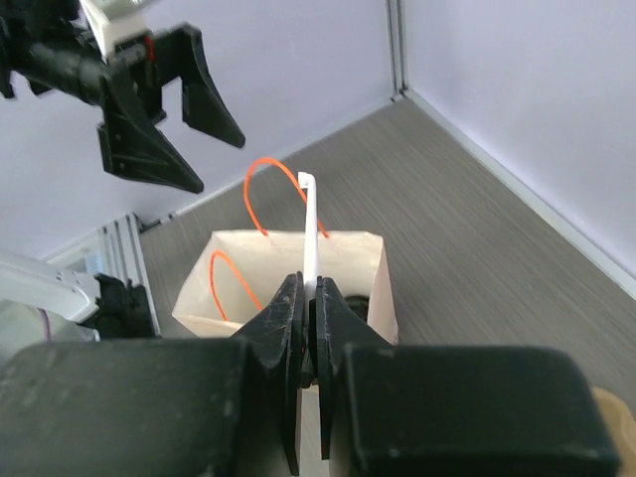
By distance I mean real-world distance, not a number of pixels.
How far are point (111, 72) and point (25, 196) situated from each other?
2.119ft

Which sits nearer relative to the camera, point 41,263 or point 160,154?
point 160,154

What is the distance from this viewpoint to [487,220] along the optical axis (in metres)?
0.703

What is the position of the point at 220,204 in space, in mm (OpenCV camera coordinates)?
(-224, -76, 876)

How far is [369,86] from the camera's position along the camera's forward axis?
0.953m

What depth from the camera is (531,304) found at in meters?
0.605

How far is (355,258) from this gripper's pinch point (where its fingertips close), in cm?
31.1

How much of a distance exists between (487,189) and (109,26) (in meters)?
0.659

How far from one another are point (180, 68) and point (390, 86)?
27.75 inches

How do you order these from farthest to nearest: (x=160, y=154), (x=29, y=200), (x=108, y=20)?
1. (x=29, y=200)
2. (x=160, y=154)
3. (x=108, y=20)

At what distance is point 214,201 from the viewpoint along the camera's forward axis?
0.884 meters

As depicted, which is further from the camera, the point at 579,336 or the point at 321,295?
the point at 579,336

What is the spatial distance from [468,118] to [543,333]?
45.4 centimetres

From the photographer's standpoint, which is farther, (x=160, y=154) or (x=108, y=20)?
(x=160, y=154)

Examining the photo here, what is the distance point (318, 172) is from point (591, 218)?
51.6cm

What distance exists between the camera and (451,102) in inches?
32.83

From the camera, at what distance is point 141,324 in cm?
70.6

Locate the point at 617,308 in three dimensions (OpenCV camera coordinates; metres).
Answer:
(0.445, 0.105, 0.575)

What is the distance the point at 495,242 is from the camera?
2.215 ft

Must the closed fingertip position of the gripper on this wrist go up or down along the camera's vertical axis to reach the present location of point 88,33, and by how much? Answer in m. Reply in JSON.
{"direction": "up", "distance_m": 0.185}

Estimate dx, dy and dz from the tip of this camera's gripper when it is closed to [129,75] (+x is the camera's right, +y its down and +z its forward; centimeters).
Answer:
(-14.8, -14.8, 15.8)

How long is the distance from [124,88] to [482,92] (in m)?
0.644

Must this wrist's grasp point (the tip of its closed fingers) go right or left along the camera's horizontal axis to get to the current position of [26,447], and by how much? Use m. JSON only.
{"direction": "left", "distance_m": 0.019}

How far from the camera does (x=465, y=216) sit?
71.8 centimetres

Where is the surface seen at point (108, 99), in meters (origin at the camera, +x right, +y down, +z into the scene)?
(-0.167, -0.109, 0.305)

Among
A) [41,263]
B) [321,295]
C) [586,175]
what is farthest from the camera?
[586,175]

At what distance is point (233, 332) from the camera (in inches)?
16.10
